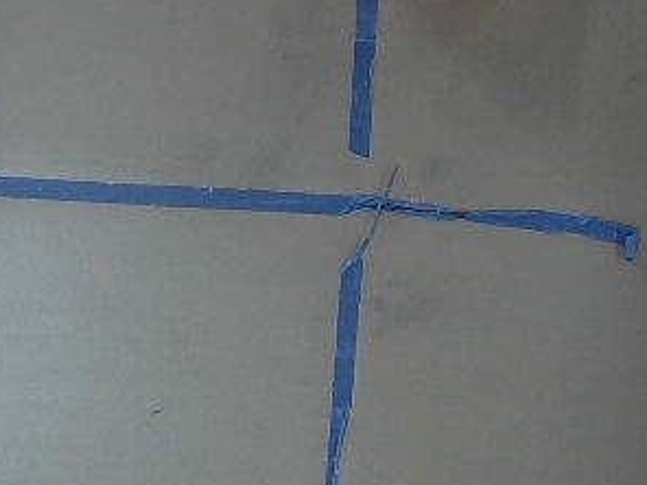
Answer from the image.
- From where this photo was taken, how far away is the spot at pixel [112, 182]? No need to be exact. Write numbers in words.
- Forty-eight centimetres.
- Estimate the true distance between the spot at pixel [53, 243] and the spot at pixel [97, 158]. No need to be exact. Write numbers in words.
- Five centimetres.
- What depth does the camera see the spot at pixel [97, 282] at? No need to be exact. Write numbers in words.
- Forty-nine centimetres.
